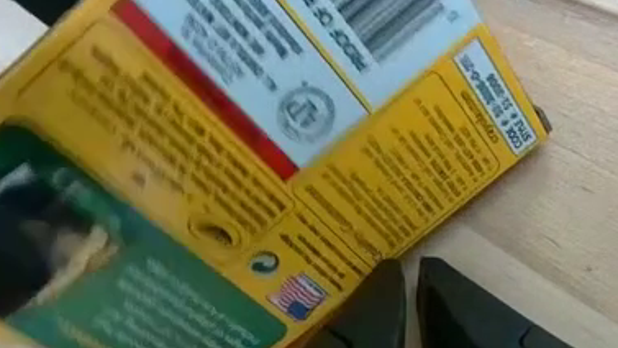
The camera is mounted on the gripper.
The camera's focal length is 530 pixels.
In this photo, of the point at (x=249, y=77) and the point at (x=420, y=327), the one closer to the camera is the point at (x=249, y=77).
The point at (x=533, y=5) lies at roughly 11.6 centimeters from the camera.
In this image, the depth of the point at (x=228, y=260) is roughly 9.4 centimeters.
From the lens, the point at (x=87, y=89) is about 7.8 centimeters away.
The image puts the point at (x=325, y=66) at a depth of 8.3 centimeters.
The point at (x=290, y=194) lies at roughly 9.2 centimeters from the camera.
